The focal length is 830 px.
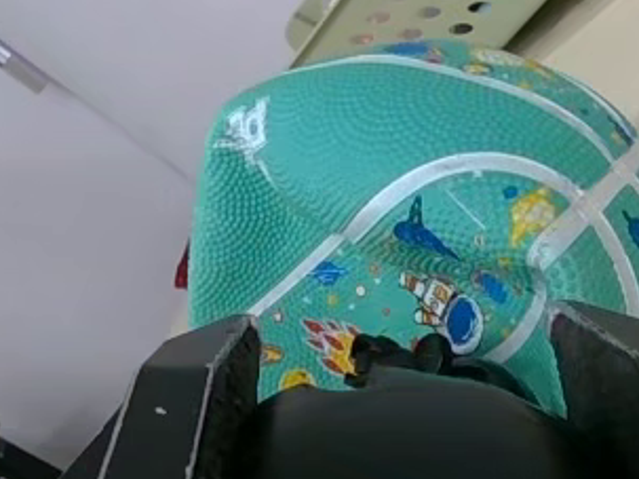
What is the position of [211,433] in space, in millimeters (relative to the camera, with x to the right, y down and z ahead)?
(-9, 17, 69)

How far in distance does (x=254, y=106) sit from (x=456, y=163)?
2.72 inches

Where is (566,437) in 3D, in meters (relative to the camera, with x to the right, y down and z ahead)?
(0.023, 0.019, 0.076)

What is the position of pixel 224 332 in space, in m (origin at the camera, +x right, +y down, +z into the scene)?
(-0.010, 0.010, 0.087)

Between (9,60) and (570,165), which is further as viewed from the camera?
(9,60)

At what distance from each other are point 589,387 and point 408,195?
0.11 meters

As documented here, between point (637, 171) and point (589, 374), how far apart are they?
12.1 cm

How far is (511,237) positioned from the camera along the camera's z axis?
178mm

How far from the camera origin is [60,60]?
1.03 metres

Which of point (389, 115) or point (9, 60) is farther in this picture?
point (9, 60)

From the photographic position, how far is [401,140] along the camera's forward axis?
199mm

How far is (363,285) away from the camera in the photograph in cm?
23.3

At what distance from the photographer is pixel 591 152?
0.19 meters

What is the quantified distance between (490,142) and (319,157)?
0.05 metres

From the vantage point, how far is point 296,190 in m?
0.22

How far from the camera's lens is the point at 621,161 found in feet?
0.62

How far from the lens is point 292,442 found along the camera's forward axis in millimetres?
73

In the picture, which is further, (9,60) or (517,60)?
(9,60)

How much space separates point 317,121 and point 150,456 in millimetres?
161

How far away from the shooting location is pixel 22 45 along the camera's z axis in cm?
103.9

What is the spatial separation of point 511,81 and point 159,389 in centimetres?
15.3
